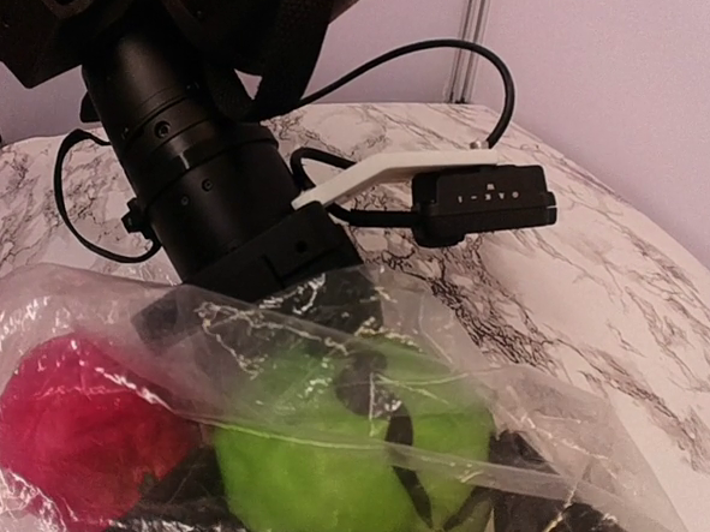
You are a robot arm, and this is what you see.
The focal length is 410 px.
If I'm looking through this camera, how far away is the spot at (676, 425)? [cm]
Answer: 18.5 cm
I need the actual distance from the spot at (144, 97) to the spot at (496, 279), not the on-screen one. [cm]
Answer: 23.6 cm
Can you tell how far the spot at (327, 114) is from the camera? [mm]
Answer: 481 mm
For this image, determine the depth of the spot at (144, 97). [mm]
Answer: 122 mm
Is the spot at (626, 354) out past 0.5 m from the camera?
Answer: No
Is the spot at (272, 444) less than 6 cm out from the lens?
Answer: No
